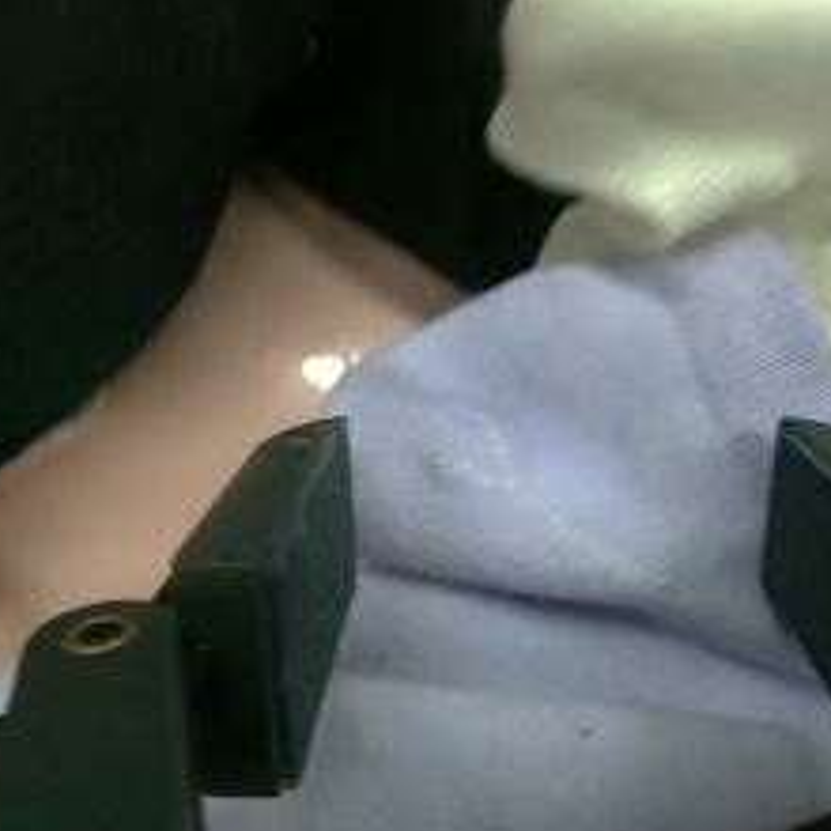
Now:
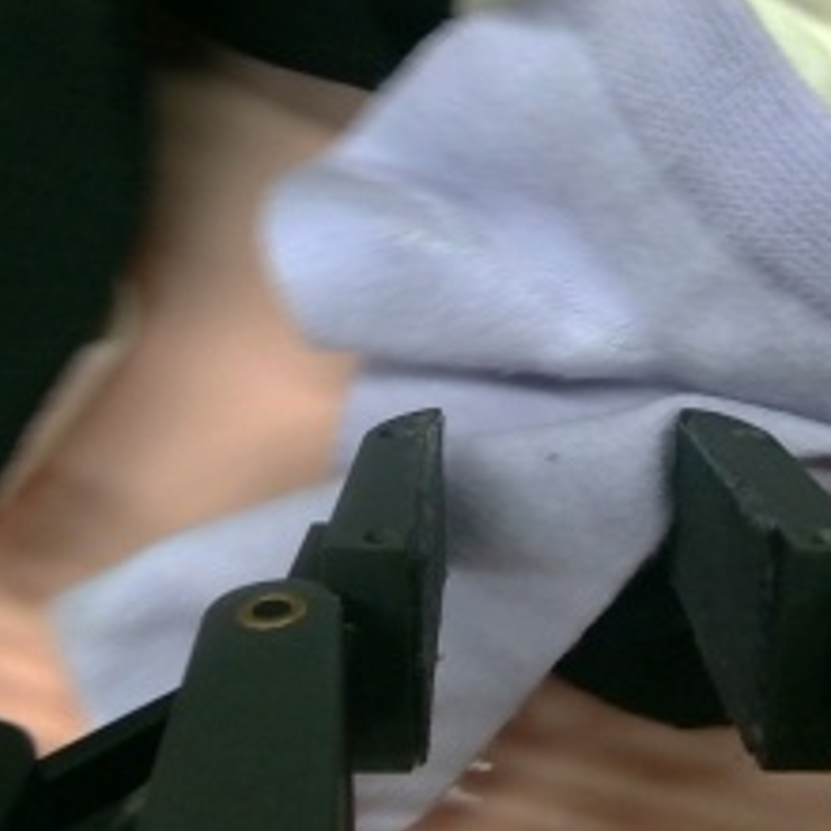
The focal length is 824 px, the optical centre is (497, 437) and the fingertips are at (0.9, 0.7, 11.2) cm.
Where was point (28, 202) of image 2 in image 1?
[58, 259]
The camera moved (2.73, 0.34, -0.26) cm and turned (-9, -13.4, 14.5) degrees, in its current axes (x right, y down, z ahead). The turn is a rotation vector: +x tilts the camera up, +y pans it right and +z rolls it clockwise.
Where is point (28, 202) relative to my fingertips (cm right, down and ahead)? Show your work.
Same point in image 1: (58, 259)
Lens distortion: small
Without the rotation = (58, 259) rotated by (9, 13.4, -14.5) degrees = (226, 230)
Shift in x = 226 - 28 = 198 px
Pixels from centre = 226 - 497 = -271 px
Depth = (focal length × move right - pixels from centre × move ahead) / shift = (824 × 2.73 - (-271) × (-0.26)) / 198 = (2249.52 - 70.46) / 198 = 2179.06 / 198 = 11.0 cm
Right of the camera = (x - centre x) × depth / focal length = (28 - 497) × 11.0 / 824 = -6.3 cm
Down from the camera = (y - centre y) × depth / focal length = (202 - 437) × 11.0 / 824 = -3.1 cm
Offset = (right, down, depth) - fingertips = (-6.3, -3.1, 11.0) - (0.9, 0.7, 11.2) = (-7.2, -3.8, -0.2) cm
Between the fingers? no
